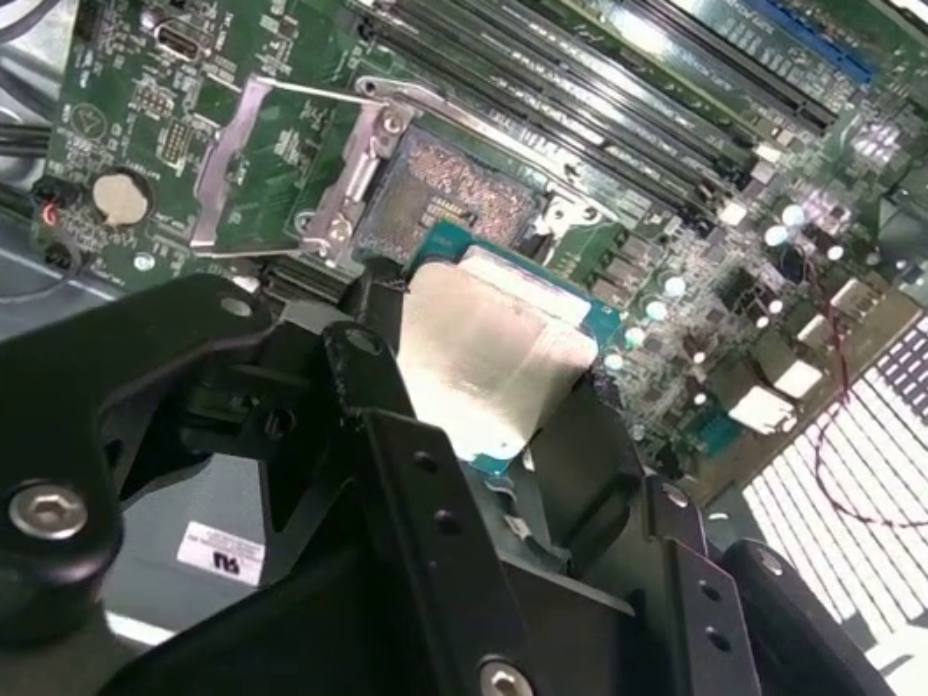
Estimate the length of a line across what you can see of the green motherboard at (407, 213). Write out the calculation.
Physical size ~ 31.4 cm
Edges: (42, 213), (878, 213)
Size in the image = 878 - 42 = 836 px
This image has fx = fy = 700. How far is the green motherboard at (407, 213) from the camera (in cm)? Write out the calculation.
Distance = focal length * physical size / size in the image = 700 * 31.4 / 836 = 26.3 cm
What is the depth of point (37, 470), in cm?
6.2
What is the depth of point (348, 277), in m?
0.283
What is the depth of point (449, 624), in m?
0.065
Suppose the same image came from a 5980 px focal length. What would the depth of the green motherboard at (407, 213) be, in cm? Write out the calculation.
Distance = focal length * physical size / size in the image = 5980 * 31.4 / 836 = 224.6 cm
